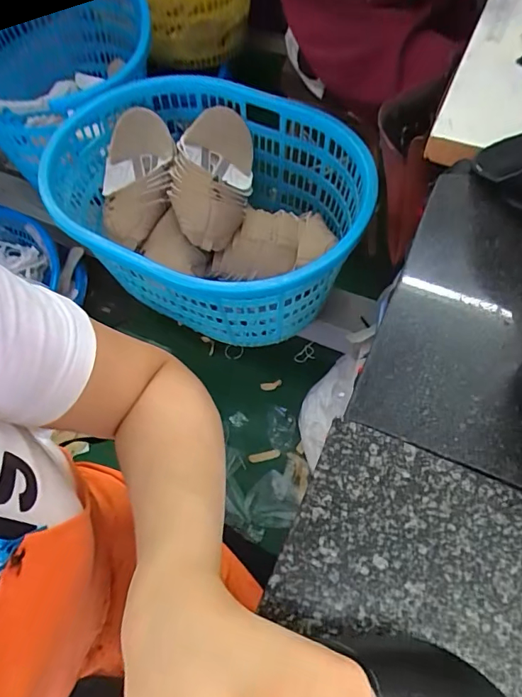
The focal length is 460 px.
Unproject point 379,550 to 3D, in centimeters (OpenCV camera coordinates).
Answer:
(9.1, 15.4, 35.2)

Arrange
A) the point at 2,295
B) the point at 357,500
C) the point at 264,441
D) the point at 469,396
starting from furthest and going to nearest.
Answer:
the point at 264,441
the point at 469,396
the point at 357,500
the point at 2,295

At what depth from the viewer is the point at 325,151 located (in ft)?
3.212

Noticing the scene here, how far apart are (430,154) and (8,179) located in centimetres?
124.1

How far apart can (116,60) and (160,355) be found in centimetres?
136.9

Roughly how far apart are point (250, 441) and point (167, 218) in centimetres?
57.3

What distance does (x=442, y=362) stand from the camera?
1.395ft

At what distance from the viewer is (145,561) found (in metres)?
0.191

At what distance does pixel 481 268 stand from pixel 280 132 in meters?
0.690

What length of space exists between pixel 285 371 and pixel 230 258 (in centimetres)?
44.0

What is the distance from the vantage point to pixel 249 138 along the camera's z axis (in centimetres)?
105.3

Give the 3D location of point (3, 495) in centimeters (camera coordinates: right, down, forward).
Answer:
(-12.8, 7.3, 22.8)

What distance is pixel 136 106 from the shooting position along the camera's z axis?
3.353ft

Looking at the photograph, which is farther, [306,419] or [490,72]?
[306,419]

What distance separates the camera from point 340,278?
1096 millimetres

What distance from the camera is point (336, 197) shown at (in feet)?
3.271

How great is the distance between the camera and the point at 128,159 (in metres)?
1.056

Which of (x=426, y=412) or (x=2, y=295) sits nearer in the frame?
(x=2, y=295)

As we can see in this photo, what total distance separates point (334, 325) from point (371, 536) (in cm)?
72.6

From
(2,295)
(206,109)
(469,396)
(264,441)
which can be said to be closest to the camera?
(2,295)

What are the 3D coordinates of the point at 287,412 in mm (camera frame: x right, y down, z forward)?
(67, 162, 1164)

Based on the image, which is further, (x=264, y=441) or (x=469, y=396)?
(x=264, y=441)

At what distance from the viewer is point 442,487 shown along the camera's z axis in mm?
371
